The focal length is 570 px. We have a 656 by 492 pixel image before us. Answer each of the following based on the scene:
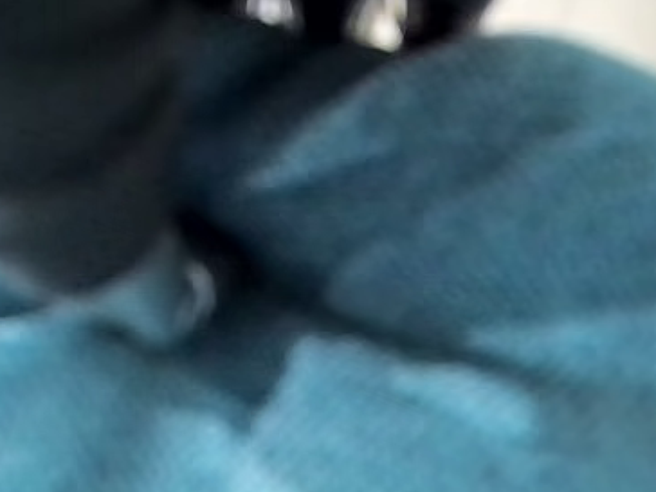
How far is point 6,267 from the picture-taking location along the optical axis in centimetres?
6.9

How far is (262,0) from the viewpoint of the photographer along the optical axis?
3.27 inches

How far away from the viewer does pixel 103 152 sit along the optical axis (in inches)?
2.53

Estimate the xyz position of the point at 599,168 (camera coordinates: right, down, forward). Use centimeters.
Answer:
(4.0, -1.1, 8.9)

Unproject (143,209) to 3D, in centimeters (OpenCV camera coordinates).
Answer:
(-2.4, -0.5, 7.3)

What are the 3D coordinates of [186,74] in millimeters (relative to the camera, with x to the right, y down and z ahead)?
(-20, -24, 80)

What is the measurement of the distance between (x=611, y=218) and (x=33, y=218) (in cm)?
8.0

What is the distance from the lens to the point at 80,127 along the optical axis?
6.1cm

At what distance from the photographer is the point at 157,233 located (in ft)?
0.246

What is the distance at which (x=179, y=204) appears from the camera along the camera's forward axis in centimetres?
7.9

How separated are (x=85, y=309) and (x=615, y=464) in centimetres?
7.6

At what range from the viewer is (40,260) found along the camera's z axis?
0.070 m

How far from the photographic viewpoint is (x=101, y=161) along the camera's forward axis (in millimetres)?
65

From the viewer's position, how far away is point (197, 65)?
0.083m

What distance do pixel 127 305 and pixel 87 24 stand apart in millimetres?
36

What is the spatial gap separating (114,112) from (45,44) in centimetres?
1.0
